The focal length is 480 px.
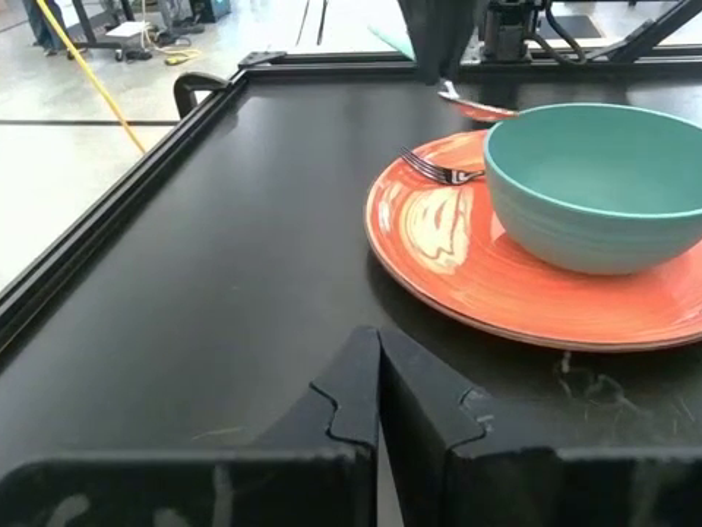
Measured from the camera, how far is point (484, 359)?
28.2cm

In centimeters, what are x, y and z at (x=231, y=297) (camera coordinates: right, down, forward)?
(-8.6, 2.5, 33.8)

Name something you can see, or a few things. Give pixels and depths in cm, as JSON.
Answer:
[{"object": "fork", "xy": [446, 173], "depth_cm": 40.6}]

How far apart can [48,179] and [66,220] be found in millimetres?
431

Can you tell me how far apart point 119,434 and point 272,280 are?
0.142 m

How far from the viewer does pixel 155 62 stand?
3.346 meters

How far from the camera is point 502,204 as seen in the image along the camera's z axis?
0.971ft

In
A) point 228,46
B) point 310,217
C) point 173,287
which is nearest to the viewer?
point 173,287

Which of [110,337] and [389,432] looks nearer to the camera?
[389,432]

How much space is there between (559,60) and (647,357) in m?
0.466

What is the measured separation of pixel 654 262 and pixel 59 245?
1.395 feet

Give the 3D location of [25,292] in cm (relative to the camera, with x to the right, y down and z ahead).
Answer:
(-24.0, 2.1, 33.8)

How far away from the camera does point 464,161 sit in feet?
1.374

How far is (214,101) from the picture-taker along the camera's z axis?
600mm

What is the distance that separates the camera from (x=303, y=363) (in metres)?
0.288

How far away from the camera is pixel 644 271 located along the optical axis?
306mm

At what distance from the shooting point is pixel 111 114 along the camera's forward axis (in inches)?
105.68

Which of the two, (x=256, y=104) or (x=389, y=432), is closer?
(x=389, y=432)
